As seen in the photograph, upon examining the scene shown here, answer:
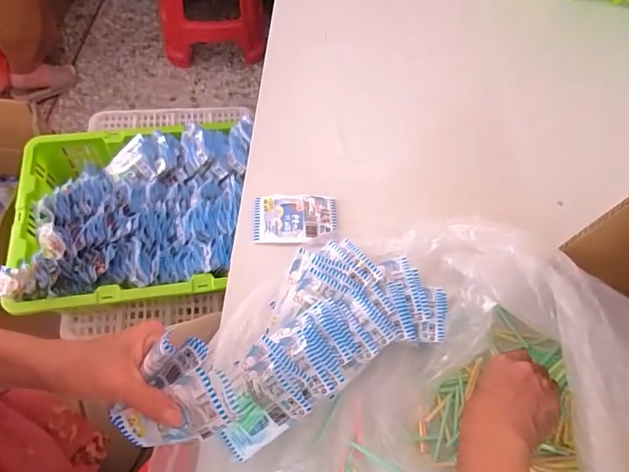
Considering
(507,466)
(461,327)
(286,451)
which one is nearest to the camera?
(507,466)

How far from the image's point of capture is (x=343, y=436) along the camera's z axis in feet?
1.358

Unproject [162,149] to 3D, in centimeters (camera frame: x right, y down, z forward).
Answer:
(-29.9, -16.9, 79.4)

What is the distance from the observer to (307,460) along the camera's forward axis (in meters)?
0.400

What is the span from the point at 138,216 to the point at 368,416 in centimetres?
52.6

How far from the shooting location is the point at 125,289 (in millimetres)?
666

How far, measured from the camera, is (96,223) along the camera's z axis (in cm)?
69.9

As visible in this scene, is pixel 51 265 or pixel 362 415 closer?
pixel 362 415

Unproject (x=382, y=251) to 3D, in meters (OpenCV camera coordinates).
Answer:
(0.080, 0.019, 0.509)

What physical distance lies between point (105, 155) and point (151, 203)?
0.571 feet

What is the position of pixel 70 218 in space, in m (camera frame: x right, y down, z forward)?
(-0.429, -0.030, 0.700)

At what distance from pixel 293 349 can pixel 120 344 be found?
15.8 centimetres

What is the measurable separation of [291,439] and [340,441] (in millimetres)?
49

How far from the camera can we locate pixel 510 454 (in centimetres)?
33.8

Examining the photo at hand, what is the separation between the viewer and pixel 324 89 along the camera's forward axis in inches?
39.24

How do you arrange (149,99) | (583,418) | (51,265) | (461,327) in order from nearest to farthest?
1. (583,418)
2. (461,327)
3. (51,265)
4. (149,99)

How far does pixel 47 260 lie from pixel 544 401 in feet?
2.311

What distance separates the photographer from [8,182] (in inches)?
43.54

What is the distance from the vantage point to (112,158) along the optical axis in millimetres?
818

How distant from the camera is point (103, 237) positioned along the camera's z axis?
68.9 cm

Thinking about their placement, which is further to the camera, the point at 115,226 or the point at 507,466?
the point at 115,226

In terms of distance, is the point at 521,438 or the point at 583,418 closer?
the point at 583,418

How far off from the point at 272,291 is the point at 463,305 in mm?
210
